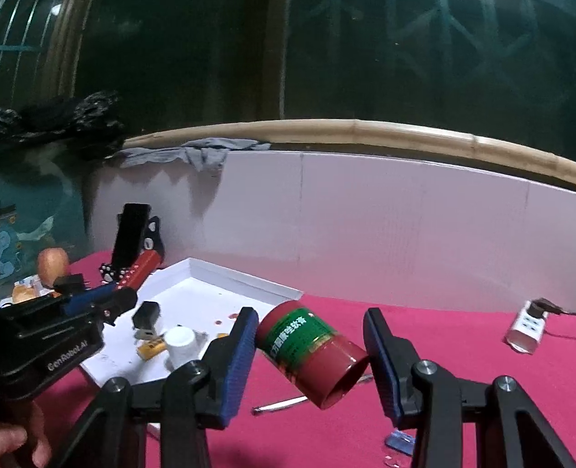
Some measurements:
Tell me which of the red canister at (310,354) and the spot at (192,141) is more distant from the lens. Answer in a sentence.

The spot at (192,141) is further.

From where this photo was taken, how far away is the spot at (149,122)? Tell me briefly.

639 mm or so.

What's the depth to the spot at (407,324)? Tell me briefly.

Around 395 mm.

